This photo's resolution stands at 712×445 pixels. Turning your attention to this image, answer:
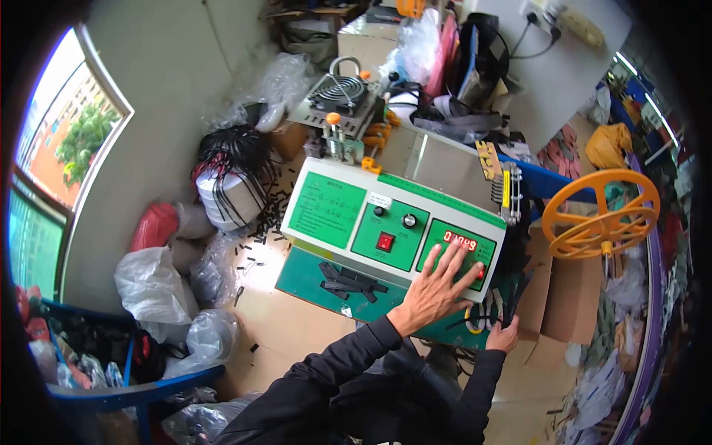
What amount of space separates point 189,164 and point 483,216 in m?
1.380

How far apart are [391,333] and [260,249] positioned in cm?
106.8

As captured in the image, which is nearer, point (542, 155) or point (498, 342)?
point (498, 342)

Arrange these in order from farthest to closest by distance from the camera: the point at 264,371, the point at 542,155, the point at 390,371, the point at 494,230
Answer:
the point at 264,371
the point at 542,155
the point at 390,371
the point at 494,230

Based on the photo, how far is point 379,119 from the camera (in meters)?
0.429

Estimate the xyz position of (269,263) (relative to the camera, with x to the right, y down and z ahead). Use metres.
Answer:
(-0.493, 0.195, 1.187)

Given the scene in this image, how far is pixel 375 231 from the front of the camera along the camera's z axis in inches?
15.24

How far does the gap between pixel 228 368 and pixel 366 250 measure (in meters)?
1.189

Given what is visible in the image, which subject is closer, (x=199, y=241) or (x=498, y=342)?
(x=498, y=342)

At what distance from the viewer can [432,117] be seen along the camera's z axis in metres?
0.527

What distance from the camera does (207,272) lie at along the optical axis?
41.43 inches

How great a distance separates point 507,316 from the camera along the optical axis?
41.2 centimetres

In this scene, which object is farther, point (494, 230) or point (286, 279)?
point (286, 279)

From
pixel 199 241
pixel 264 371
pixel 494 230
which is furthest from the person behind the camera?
pixel 199 241

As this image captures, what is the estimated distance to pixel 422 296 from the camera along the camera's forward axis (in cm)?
35.3

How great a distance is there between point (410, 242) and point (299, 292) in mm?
272

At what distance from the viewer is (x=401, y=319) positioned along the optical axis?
354 mm

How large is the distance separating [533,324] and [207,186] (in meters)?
1.533

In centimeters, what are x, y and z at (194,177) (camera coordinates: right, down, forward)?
(-85.2, -26.3, 93.6)

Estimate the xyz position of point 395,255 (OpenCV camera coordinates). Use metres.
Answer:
(0.063, 0.047, 0.386)

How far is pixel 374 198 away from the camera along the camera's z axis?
15.43 inches

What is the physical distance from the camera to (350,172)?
0.401 meters

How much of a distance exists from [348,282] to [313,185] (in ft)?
0.740
